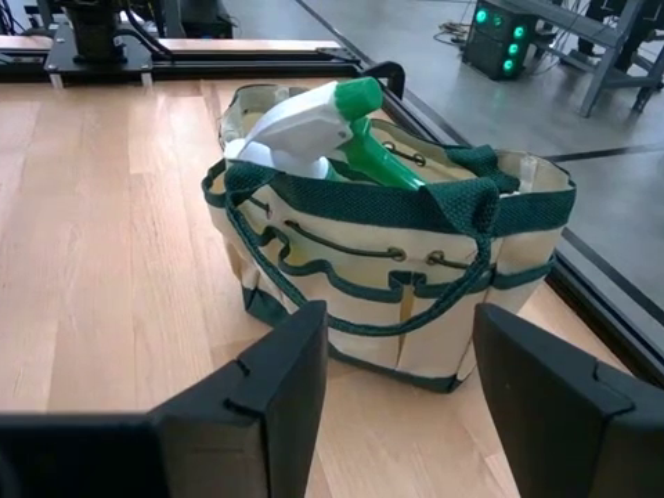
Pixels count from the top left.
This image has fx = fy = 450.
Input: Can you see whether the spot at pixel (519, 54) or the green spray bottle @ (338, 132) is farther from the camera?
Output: spot at pixel (519, 54)
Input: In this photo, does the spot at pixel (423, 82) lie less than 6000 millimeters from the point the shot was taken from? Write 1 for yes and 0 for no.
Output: 1
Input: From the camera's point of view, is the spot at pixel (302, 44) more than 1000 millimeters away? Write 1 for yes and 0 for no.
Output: 0
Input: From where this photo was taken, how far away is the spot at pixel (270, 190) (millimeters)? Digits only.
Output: 223
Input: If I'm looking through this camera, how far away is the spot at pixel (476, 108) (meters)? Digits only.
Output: 2.827
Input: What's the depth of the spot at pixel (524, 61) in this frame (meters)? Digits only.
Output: 3.359
